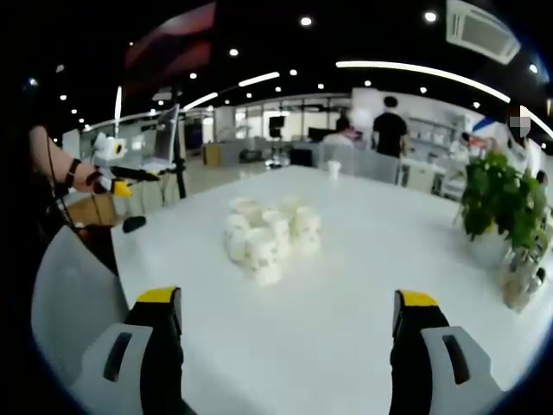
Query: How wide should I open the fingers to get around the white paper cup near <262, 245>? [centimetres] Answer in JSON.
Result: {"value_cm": 5.1}
